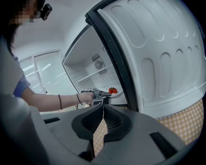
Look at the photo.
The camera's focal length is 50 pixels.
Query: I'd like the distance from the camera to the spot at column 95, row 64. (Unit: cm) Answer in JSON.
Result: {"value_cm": 43.8}
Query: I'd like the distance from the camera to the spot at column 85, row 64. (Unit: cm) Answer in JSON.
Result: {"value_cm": 48.5}
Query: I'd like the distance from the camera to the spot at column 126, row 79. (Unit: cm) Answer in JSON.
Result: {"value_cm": 13.4}
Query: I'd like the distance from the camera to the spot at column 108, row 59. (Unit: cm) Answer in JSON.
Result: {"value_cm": 36.4}
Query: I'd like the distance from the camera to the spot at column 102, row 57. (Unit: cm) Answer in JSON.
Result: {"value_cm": 38.2}
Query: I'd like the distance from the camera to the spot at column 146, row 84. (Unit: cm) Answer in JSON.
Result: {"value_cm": 11.0}
